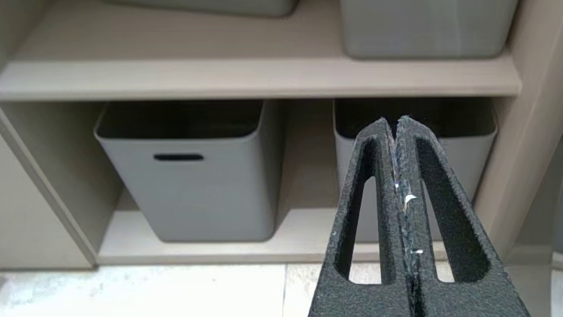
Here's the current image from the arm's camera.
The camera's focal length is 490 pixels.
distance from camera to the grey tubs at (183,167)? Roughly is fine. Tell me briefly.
824 mm or so.
